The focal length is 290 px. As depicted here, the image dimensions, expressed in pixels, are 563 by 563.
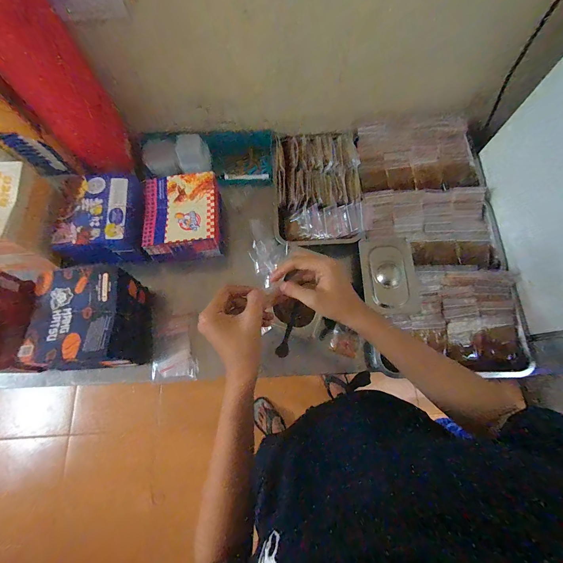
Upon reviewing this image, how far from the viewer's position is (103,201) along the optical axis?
0.634 m

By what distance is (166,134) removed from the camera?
712 mm

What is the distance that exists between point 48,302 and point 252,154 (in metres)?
0.563

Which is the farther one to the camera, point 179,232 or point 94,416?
point 94,416

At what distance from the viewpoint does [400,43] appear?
24.89 inches

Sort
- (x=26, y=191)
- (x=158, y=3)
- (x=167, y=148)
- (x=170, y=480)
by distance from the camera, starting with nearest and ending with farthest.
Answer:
(x=158, y=3), (x=26, y=191), (x=167, y=148), (x=170, y=480)

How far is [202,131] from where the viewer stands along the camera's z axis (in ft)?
2.391

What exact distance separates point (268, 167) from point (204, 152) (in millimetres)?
169

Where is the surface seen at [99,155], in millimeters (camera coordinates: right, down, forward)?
(-428, -297, 683)

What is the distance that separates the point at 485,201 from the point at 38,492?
76.97 inches

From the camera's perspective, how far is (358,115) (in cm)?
75.8

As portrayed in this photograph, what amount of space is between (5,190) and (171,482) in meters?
1.293

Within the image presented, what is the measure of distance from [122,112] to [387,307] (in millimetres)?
736

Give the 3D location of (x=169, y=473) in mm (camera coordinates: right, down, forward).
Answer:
(-522, 892, 1346)

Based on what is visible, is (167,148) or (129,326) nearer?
(129,326)

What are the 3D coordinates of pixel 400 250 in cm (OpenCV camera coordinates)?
(26.6, -7.0, 64.8)

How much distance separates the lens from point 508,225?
2.092 ft

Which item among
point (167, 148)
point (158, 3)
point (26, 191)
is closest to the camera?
point (158, 3)

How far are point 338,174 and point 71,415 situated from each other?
1570 millimetres

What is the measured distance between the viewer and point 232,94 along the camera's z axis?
2.232ft

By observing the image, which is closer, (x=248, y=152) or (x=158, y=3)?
(x=158, y=3)

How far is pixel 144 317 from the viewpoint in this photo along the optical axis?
619mm

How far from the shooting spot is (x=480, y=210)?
0.684m
